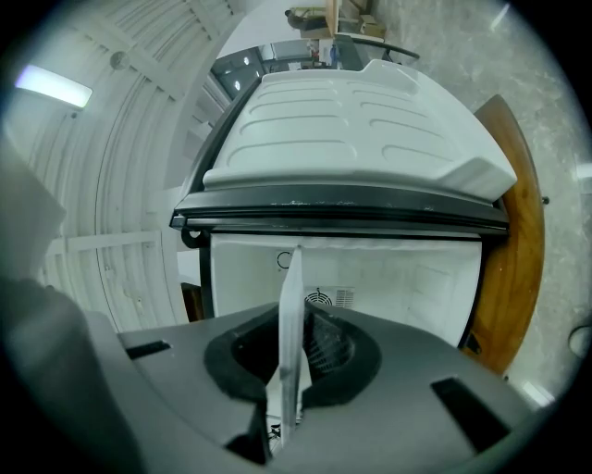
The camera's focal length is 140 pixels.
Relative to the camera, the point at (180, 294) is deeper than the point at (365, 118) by 1.304 metres.
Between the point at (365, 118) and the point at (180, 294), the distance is 2.271 metres.
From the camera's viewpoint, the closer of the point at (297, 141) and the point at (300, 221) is the point at (300, 221).
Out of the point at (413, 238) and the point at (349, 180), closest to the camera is the point at (349, 180).
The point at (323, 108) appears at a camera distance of 0.169 metres.
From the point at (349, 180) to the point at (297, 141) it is 0.086 metres.
